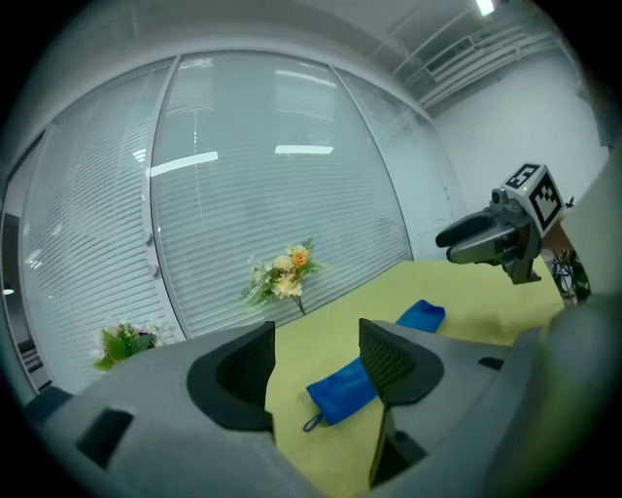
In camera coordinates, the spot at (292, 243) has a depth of 0.494 m.
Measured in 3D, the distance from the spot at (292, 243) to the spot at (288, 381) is 0.385 m.
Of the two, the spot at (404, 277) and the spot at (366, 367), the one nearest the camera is the spot at (366, 367).
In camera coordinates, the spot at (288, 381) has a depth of 0.208 m.
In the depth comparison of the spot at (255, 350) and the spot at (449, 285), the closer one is the spot at (255, 350).
